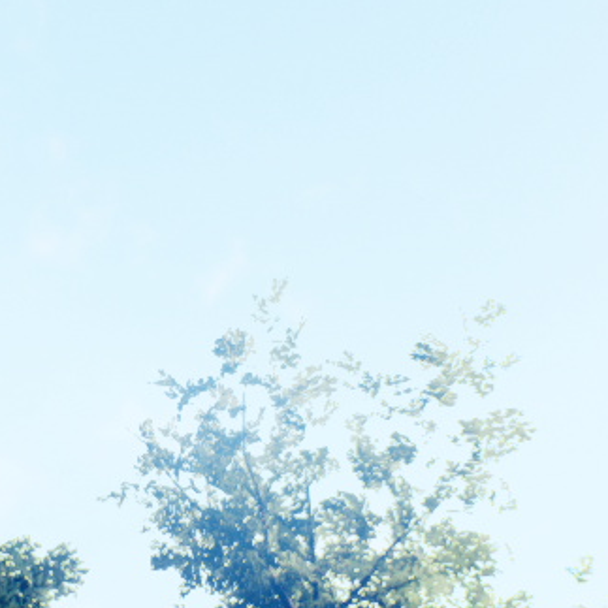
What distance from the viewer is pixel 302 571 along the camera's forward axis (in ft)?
59.4

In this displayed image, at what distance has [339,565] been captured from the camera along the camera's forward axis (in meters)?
18.5

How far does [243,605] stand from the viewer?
21.3m

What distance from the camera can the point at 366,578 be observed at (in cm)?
1856

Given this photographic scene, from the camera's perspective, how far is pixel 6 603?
38380mm

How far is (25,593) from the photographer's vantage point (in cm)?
3957

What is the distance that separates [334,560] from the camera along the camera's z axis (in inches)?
747
